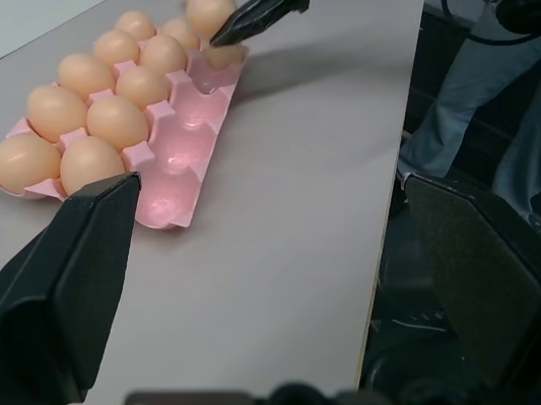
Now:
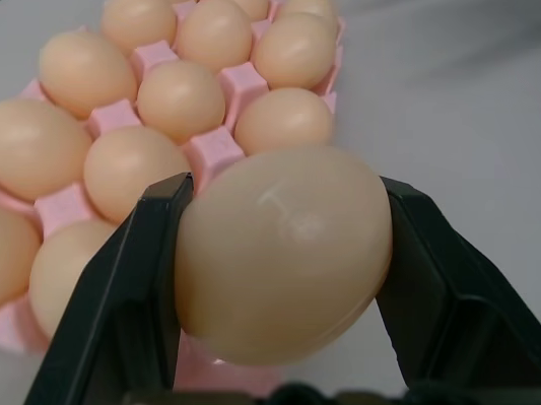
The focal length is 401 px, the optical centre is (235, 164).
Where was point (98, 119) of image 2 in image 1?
[93, 97]
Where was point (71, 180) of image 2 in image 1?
[79, 126]
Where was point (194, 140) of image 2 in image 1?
[148, 108]
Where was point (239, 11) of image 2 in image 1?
[176, 42]
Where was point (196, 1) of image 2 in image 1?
[151, 38]
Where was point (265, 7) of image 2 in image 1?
[196, 42]
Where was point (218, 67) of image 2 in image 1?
[164, 73]
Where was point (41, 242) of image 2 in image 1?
[62, 154]
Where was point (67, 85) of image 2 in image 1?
[75, 82]
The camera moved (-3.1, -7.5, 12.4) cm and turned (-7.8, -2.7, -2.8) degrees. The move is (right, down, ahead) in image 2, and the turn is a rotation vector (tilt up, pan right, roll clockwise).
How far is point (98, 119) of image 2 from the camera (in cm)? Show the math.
Match in image 1: (93, 97)
Lens distortion: small
Corrected for the turn = (93, 97) rotated by (7.8, 2.7, 2.8) degrees = (114, 34)
Disparity in y = 34 − 119 = -85 px
Pixels from centre = 34 − 164 = -130 px
Depth = (focal length × move down − pixels from centre × move ahead) / disparity = (401 × (-7.5) − (-130) × 12.4) / (-85) = (-3007.5 − (-1612)) / (-85) = -1395.5 / (-85) = 16.4 cm
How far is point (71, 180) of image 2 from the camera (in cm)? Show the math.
Match in image 1: (79, 126)
Lens distortion: small
Corrected for the turn = (79, 126) rotated by (7.8, 2.7, 2.8) degrees = (100, 64)
Disparity in y = 64 − 180 = -116 px
Pixels from centre = 64 − 164 = -100 px
Depth = (focal length × move down − pixels from centre × move ahead) / disparity = (401 × (-7.5) − (-100) × 12.4) / (-116) = (-3007.5 − (-1240)) / (-116) = -1767.5 / (-116) = 15.2 cm
